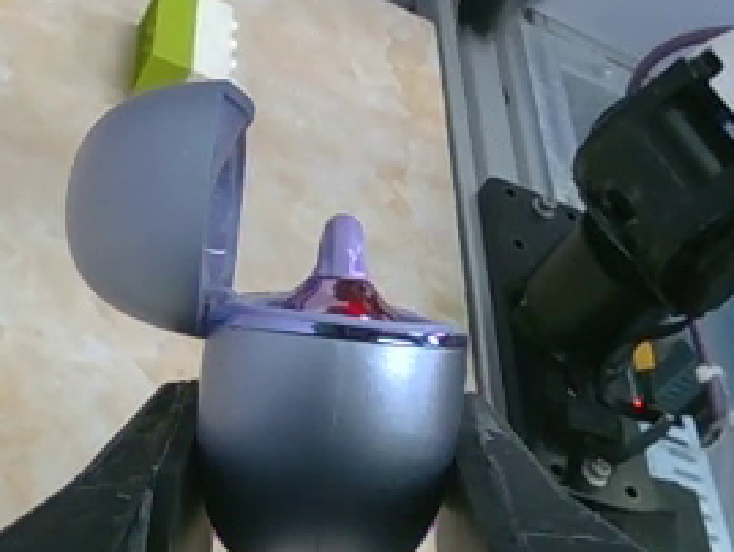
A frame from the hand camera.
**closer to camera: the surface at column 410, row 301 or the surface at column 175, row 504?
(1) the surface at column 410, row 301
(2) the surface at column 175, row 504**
2

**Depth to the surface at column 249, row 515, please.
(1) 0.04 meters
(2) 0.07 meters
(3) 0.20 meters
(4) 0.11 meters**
4

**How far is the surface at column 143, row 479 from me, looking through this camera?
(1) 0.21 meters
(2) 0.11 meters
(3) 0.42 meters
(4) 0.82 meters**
2

